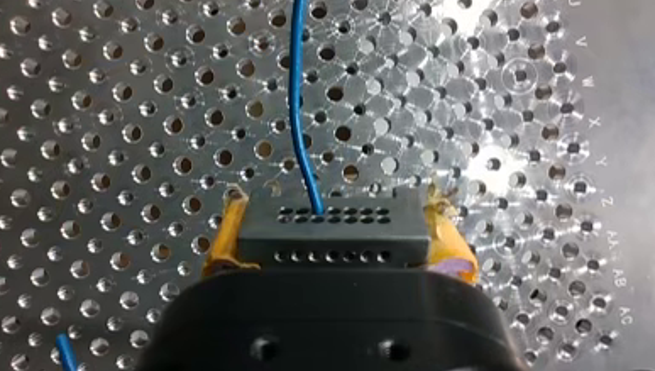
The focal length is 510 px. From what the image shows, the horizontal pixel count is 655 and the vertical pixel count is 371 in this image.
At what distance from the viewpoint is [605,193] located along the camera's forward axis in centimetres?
25.7

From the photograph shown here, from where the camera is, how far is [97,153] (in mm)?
250

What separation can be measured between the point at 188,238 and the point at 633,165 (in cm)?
22.7

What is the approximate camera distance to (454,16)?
250 millimetres

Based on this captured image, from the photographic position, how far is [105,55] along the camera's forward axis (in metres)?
0.248

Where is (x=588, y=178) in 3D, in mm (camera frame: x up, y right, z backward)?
(3, 132, -256)

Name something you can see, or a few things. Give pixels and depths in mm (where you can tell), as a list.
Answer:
- blue cable (298, 80)
- table (102, 105): 249 mm
- connector (330, 248): 109 mm

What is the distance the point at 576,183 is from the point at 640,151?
0.118 feet

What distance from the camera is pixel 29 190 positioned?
0.824ft

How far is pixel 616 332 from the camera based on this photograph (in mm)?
261

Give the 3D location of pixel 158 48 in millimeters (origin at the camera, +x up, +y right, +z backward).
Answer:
(67, -83, -250)

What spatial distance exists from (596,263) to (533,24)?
125mm

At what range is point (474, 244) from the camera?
0.257m

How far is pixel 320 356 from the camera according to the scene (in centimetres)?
7.1
